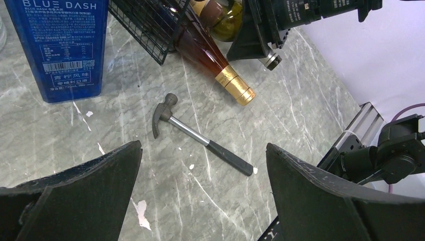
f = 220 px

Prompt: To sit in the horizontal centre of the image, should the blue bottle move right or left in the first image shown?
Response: right

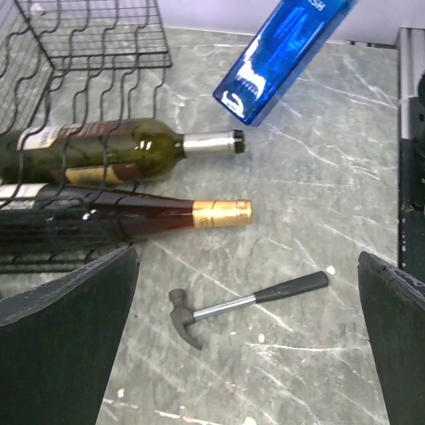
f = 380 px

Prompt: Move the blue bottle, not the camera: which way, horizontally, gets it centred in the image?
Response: left

